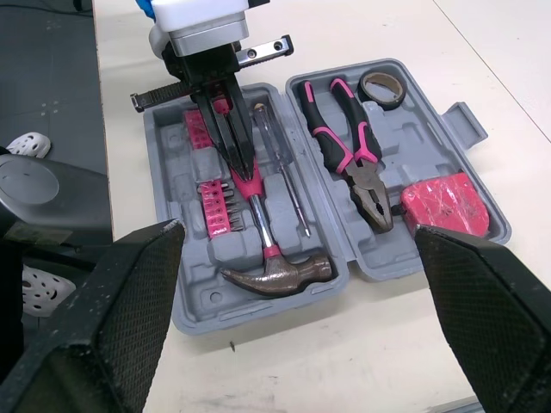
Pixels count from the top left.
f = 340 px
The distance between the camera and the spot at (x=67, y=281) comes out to 87.2 cm.
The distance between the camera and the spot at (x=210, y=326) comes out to 20.9 cm.
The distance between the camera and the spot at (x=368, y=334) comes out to 23.1 cm.
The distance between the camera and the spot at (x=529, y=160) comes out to 29.9 cm.
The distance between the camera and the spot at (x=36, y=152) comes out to 102.8 cm.
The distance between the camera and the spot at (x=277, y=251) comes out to 23.5 cm.
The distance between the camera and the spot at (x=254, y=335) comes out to 22.9 cm.
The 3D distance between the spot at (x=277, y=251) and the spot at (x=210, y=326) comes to 6.6 cm.
